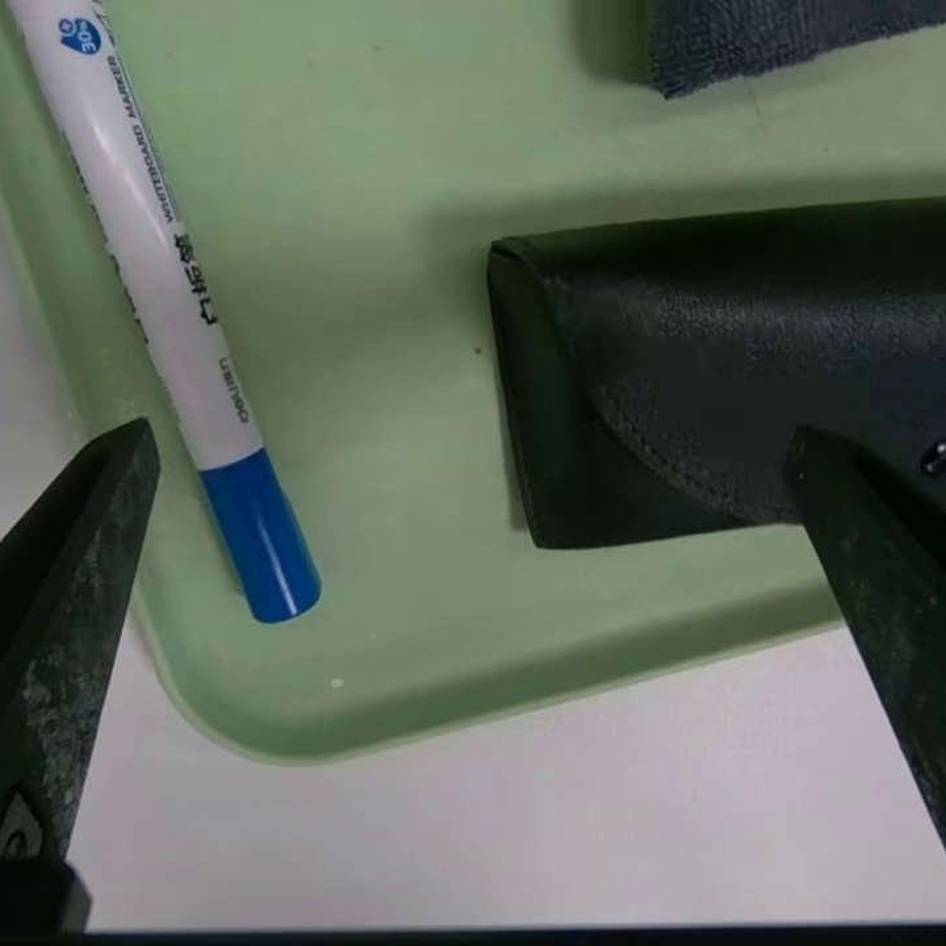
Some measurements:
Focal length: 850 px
Input: How far does the blue cap extend at its longest? Give it in centimeters. Return JSON.
Output: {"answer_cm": 3.7}
Input: What's the distance from my viewpoint to the green tray? Give it in centimeters. Return JSON.
Output: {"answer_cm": 17.9}
Input: Jaw opening for the blue cap? Give it in centimeters. Return JSON.
Output: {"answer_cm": 1.6}
Input: The blue cap — depth? Give it in centimeters. Return JSON.
Output: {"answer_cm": 18.3}
